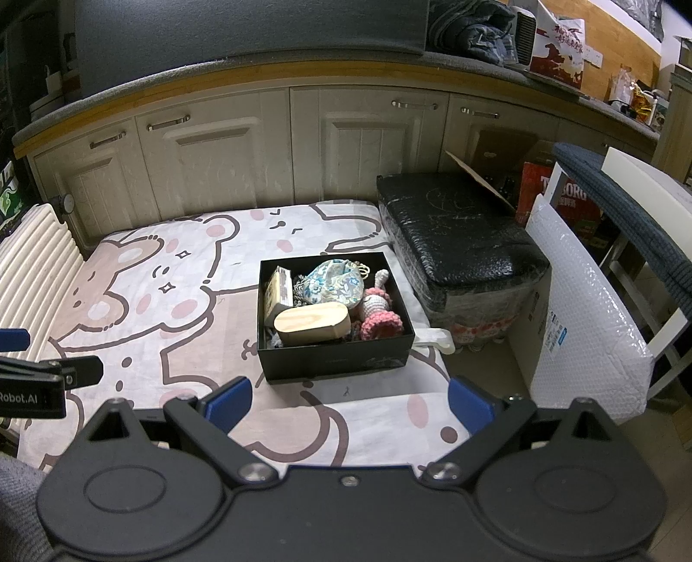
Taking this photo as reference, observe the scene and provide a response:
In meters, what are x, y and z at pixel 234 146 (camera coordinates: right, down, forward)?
(-0.264, -0.339, 0.623)

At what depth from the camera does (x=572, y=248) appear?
1.493 ft

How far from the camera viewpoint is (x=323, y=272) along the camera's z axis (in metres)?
0.472

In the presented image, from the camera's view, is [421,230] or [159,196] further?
[159,196]

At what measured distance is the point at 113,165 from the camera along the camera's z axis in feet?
1.850

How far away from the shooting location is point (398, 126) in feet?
2.132

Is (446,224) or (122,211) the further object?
(122,211)

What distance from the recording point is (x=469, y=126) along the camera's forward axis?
66.2 centimetres

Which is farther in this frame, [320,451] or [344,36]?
[344,36]

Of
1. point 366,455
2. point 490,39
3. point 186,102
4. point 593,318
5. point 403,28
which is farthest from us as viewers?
point 490,39

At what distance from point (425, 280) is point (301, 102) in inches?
17.68

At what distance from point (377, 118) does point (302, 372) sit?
555mm

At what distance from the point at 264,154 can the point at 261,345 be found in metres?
0.466

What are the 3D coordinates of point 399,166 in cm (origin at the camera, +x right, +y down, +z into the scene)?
(11.2, -32.1, 72.6)

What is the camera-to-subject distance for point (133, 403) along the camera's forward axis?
1.222ft

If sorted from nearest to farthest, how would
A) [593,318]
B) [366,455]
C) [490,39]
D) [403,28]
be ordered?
[366,455] → [593,318] → [403,28] → [490,39]

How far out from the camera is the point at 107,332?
1.500ft

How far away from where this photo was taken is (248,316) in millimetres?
500

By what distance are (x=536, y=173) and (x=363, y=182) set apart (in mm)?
406

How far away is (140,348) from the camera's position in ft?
1.447

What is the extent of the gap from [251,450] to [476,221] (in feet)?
1.776

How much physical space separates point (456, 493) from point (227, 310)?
20.20 inches

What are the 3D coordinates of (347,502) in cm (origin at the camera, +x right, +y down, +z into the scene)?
(-0.1, 3.5, 4.8)
